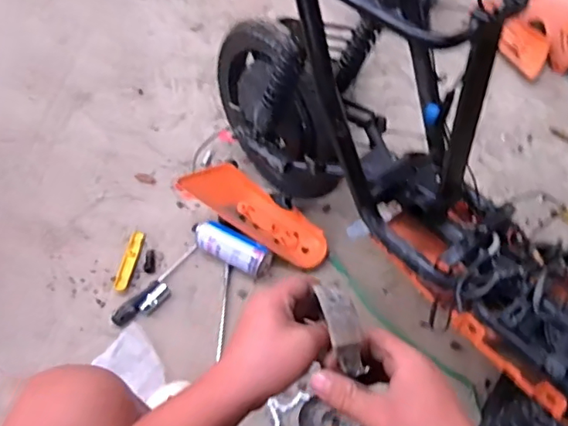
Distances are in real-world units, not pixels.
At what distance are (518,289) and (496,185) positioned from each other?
0.582 meters

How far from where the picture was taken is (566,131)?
144.5 centimetres

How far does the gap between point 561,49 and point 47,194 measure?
1480 mm

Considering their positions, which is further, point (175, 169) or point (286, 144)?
point (175, 169)

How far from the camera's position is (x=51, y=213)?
1293mm

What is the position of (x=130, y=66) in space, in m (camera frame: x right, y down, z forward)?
(-0.460, -0.439, 1.621)

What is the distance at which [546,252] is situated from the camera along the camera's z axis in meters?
0.830

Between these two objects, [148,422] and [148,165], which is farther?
[148,165]

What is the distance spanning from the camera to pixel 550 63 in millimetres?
1533

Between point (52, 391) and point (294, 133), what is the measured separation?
71.5 centimetres

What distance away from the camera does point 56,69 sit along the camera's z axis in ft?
5.318

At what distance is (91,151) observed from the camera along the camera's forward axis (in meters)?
1.410

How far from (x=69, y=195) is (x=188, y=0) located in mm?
899

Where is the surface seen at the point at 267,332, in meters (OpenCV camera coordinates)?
(-0.013, 0.098, 0.430)

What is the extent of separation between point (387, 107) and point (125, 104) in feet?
2.469

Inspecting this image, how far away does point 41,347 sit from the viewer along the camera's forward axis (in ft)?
3.620

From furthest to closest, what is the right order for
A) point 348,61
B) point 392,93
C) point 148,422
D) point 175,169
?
point 392,93, point 175,169, point 348,61, point 148,422

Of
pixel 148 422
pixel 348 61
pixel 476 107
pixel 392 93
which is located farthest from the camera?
pixel 392 93

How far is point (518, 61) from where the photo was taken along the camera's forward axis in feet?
5.061

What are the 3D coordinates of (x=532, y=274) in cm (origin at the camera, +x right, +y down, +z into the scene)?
(39.3, 9.7, 80.1)

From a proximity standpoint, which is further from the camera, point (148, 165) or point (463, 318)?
point (148, 165)

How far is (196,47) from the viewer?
5.495ft

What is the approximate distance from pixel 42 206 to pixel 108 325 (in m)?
0.382
